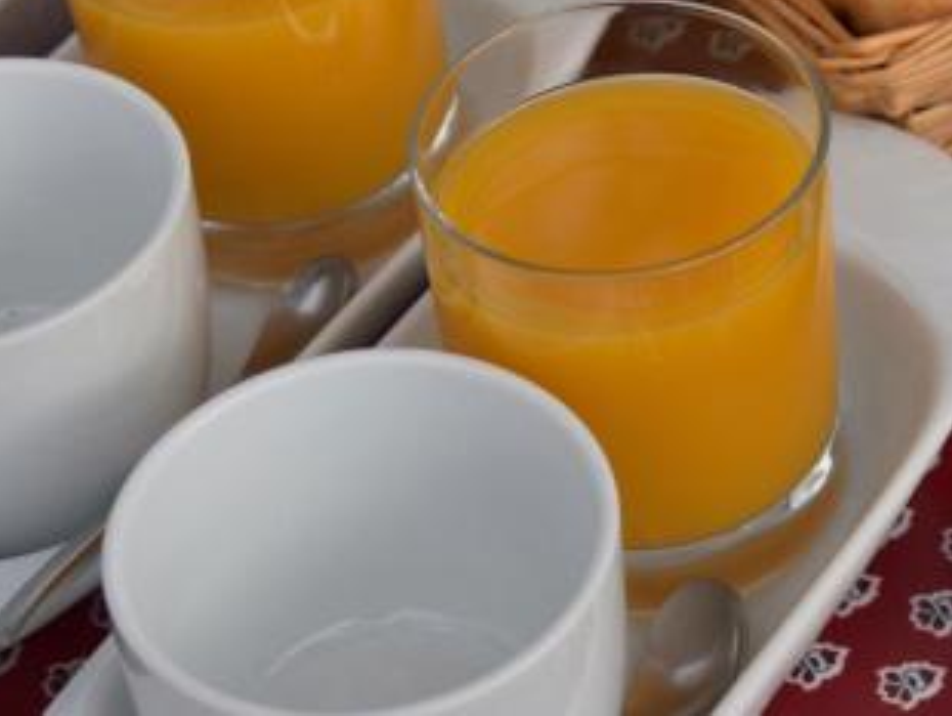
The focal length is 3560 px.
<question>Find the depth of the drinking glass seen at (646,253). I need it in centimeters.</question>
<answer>62.4 cm</answer>
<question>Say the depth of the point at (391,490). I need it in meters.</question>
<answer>0.614 m</answer>
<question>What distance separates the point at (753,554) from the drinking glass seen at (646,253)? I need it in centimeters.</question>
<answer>6.4 cm</answer>
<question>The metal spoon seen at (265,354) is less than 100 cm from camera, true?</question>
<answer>Yes</answer>
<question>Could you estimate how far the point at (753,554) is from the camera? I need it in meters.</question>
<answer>0.650 m</answer>
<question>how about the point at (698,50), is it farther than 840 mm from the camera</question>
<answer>No</answer>
